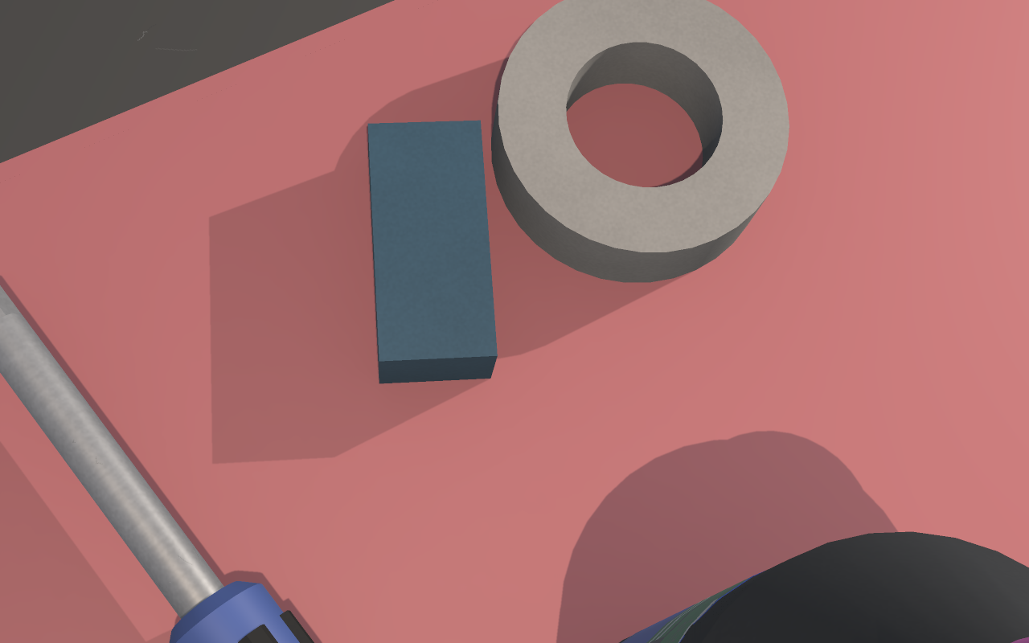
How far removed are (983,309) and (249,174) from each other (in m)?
0.157

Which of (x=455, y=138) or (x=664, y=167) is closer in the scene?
(x=455, y=138)

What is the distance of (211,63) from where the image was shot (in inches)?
24.74

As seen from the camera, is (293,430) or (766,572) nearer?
(766,572)

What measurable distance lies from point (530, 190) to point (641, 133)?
0.039 meters

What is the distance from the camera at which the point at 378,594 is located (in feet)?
0.915

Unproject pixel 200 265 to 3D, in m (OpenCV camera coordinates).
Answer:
(-0.064, -0.011, 0.294)

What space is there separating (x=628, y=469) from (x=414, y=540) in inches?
1.77

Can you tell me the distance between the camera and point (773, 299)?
11.95 inches

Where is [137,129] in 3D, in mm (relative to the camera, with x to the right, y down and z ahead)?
(-78, -40, 302)

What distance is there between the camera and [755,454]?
0.294 metres

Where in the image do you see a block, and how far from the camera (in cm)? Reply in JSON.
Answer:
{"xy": [431, 251], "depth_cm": 28.2}

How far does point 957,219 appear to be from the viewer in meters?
0.313

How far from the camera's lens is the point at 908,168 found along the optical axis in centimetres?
31.5

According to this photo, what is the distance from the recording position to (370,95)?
30.9cm

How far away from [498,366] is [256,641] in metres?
0.075

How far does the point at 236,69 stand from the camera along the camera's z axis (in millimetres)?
308

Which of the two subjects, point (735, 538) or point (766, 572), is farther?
point (735, 538)
